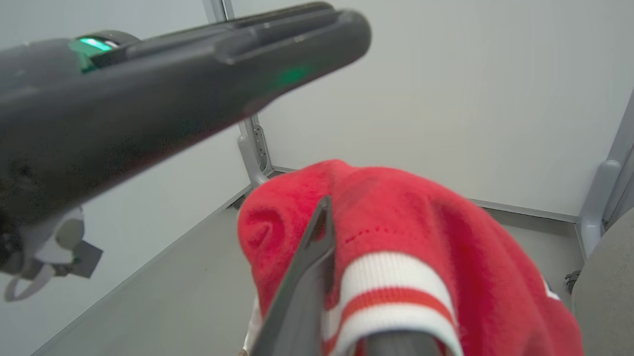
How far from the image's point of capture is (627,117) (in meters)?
0.52

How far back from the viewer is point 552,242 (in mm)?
681

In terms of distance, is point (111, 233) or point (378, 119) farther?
point (378, 119)

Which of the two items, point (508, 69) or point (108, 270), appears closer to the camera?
point (508, 69)

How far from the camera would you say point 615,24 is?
46.7 centimetres

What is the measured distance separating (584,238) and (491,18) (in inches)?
20.16

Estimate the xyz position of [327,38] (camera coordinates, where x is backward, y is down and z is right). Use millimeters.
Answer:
(-102, -48, 4)

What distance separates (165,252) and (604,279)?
0.88 m

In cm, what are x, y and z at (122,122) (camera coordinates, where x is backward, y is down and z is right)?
(-7.2, -1.3, -4.6)

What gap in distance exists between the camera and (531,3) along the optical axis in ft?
1.69

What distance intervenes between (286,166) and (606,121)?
85.2 cm

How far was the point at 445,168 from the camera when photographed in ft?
2.47

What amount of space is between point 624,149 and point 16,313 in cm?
124.4

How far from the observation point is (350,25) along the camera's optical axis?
0.347ft

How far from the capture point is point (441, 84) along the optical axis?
2.172 ft

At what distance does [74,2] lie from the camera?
21.00 inches

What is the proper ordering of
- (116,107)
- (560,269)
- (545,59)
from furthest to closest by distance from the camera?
1. (560,269)
2. (545,59)
3. (116,107)

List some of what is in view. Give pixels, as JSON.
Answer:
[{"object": "clothing", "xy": [418, 236]}]
